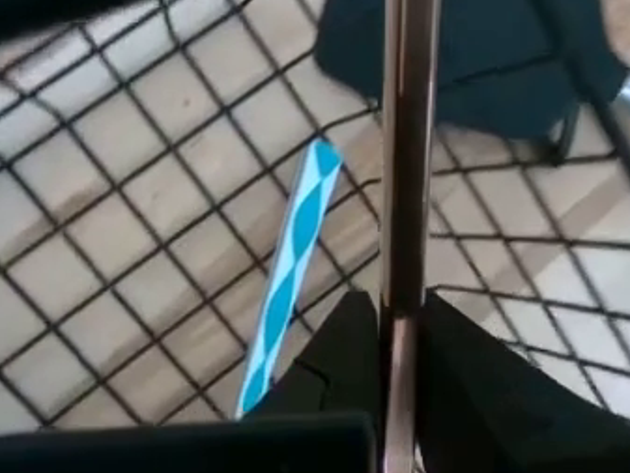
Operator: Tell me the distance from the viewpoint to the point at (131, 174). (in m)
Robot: 0.232
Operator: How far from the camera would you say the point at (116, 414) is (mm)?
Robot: 248
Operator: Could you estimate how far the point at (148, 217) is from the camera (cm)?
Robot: 23.8
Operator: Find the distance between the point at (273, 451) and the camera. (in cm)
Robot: 3.6
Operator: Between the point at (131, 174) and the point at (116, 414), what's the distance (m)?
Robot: 0.096
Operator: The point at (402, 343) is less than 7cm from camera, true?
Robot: no
